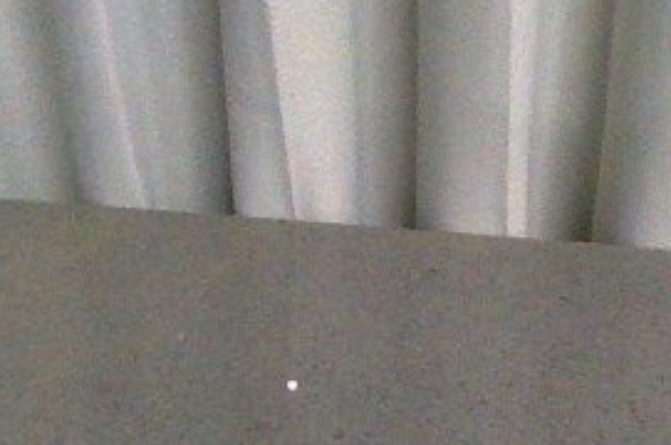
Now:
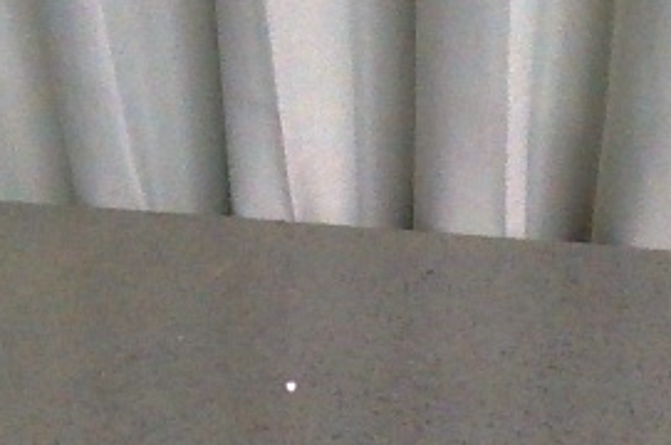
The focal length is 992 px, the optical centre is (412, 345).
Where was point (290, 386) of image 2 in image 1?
[292, 385]
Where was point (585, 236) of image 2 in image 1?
[586, 235]
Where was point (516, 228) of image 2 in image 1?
[517, 227]
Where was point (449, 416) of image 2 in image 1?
[451, 415]
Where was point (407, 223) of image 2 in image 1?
[408, 222]
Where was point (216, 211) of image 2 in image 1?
[218, 209]
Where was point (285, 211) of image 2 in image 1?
[287, 210]
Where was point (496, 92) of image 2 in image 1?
[498, 91]
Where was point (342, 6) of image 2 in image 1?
[345, 4]
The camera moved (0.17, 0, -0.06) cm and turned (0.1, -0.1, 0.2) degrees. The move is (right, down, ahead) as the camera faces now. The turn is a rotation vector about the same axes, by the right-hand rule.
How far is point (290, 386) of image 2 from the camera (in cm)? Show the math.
Match in image 1: (292, 385)
Lens distortion: small
Corrected for the turn = (292, 385) rotated by (-0.1, 0.1, -0.2) degrees = (294, 387)
Parallax in x = 294 - 290 = 4 px, too small to triangulate
Depth: about 54.7 cm
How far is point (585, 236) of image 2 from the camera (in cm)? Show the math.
Match in image 1: (586, 235)
Lens distortion: small
Corrected for the turn = (586, 235) rotated by (-0.1, 0.1, -0.2) degrees = (587, 236)
Parallax in x = 587 - 585 = 2 px, too small to triangulate
Depth: about 73.9 cm
